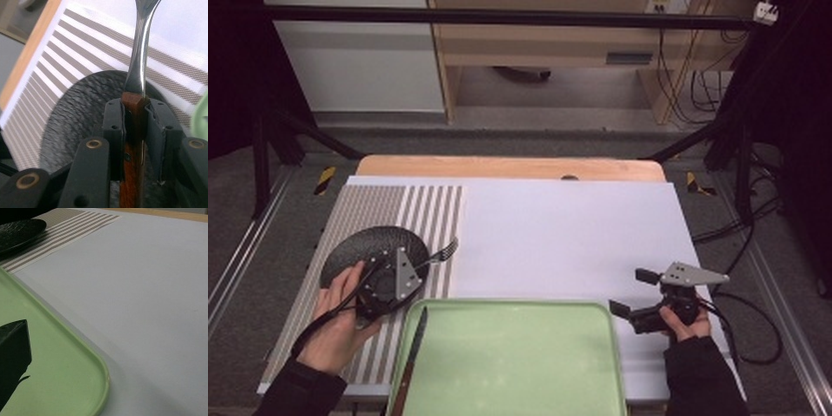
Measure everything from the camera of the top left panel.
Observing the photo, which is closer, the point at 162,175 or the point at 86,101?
the point at 162,175

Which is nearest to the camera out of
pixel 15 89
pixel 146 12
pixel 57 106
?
pixel 146 12

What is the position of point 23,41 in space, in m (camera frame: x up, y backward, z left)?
(0.445, -1.362, 0.570)

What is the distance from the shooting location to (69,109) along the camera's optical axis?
26.9cm

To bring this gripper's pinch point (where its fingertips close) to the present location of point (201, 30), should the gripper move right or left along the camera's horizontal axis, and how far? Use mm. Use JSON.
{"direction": "right", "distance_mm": 88}

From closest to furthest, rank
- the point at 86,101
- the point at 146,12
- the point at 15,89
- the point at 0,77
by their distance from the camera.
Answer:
1. the point at 146,12
2. the point at 86,101
3. the point at 15,89
4. the point at 0,77

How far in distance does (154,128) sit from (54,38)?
1.083 ft

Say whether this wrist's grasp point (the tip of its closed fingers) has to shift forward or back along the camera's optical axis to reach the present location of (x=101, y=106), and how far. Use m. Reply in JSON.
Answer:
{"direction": "forward", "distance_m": 0.129}

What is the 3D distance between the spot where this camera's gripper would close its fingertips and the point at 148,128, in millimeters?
22

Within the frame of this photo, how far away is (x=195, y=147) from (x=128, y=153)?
0.039 m

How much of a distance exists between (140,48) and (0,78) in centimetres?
146.4

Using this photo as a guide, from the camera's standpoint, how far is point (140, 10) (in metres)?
0.096

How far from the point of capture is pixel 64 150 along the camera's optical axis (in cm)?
26.5

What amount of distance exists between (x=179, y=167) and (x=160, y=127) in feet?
0.054

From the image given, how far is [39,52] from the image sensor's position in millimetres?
383

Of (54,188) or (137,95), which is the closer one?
(54,188)

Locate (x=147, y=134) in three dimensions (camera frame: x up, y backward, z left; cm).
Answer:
(-1.5, -9.3, -2.2)

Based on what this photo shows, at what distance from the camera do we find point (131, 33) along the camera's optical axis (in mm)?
253

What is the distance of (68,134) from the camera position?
0.871 feet

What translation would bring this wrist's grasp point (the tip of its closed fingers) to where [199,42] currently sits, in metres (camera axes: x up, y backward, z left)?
(0.073, -0.081, -0.085)

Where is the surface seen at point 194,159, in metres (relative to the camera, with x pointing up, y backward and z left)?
(-0.018, -0.060, -0.030)

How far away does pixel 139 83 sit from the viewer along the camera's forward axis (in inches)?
4.20

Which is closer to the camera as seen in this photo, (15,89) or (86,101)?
(86,101)

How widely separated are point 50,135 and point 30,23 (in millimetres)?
1667

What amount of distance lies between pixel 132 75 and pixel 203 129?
10.7 centimetres

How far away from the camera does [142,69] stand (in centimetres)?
10.4

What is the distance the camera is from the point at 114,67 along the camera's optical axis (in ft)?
0.847
